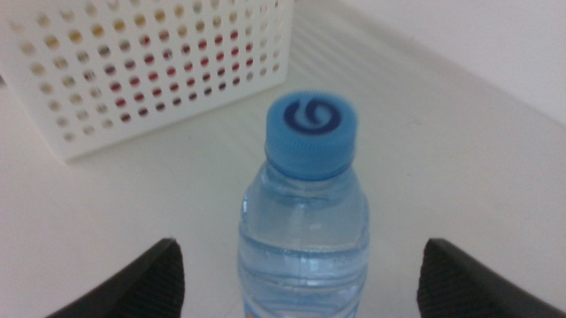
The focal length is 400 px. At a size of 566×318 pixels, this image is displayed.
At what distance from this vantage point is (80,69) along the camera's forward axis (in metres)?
0.30

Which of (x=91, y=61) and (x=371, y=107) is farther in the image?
(x=371, y=107)

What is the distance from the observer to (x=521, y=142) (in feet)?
1.25

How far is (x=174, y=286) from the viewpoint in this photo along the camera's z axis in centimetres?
10.9

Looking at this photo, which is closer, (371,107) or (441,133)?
(441,133)

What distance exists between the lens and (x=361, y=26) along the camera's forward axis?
55.5 cm

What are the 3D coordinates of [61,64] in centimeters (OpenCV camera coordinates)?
(-16.2, -7.0, 29.5)

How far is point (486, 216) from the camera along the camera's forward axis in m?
0.32

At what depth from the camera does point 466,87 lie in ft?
1.47

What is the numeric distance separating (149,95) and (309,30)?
0.28 m

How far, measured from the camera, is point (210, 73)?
375 millimetres

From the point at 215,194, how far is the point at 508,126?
11.52 inches

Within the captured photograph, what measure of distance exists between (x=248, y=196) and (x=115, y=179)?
0.12m

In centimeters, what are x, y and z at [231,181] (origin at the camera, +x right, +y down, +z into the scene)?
(-4.4, 1.9, 34.1)

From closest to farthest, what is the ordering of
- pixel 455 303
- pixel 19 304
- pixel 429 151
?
1. pixel 455 303
2. pixel 19 304
3. pixel 429 151

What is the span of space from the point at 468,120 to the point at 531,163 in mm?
72

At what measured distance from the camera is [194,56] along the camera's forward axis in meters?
0.35

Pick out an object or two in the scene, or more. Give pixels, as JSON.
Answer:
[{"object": "bottle", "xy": [302, 225]}]
